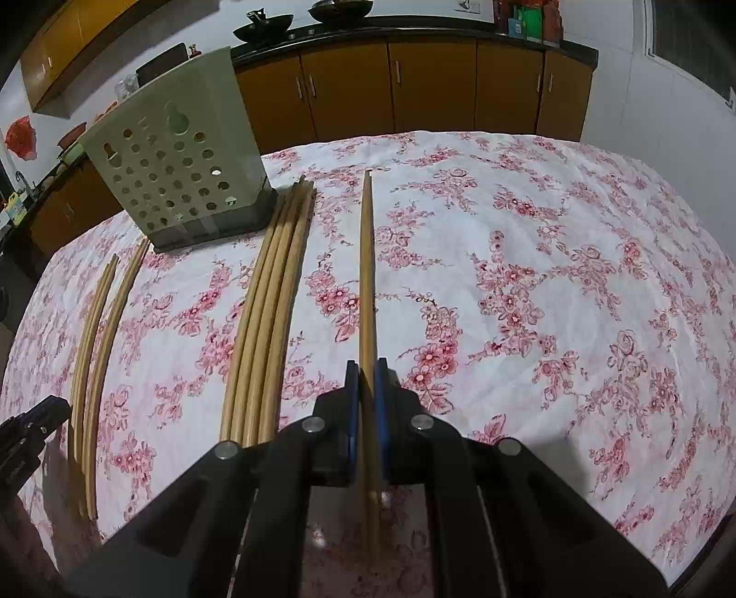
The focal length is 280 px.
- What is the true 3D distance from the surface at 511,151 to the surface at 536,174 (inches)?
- It's about 2.0 in.
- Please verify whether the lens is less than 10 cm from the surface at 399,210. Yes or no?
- no
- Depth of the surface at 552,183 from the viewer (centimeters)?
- That's 21.8 cm.
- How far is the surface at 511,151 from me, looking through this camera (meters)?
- Its depth is about 0.259 m.
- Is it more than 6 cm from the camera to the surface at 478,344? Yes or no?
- yes
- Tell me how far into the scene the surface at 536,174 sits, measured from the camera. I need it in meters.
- Estimated at 0.229 m.
